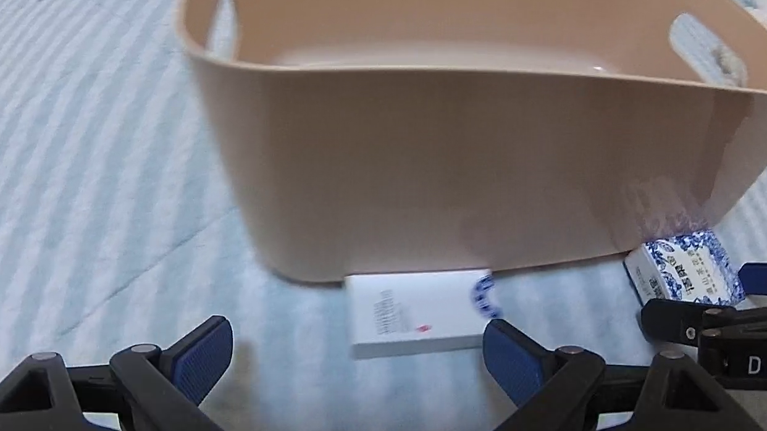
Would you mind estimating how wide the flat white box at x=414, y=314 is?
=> It's about 3.2 cm across.
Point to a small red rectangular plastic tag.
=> There isn't a small red rectangular plastic tag in this view.
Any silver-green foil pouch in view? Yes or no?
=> No.
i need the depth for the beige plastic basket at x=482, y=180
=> Its depth is about 13.9 cm.
